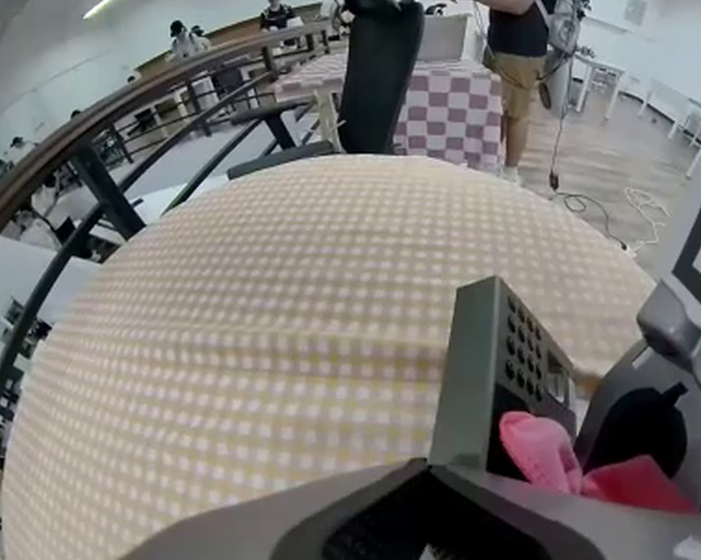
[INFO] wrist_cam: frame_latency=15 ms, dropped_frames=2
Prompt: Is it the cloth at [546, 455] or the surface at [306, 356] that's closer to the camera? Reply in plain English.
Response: I'd say the cloth at [546, 455].

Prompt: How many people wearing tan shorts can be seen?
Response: One

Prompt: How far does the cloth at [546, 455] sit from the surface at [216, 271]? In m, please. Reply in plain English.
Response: Close to 0.418 meters.

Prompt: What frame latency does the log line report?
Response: The log line reports a frame latency of 15 ms.

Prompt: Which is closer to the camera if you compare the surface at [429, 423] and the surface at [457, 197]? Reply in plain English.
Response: The surface at [429, 423] is the nearer one.

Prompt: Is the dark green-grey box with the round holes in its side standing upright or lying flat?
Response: Standing upright

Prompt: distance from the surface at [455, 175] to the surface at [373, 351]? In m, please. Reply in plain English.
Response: About 0.356 meters.

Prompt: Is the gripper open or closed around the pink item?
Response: Closed on it

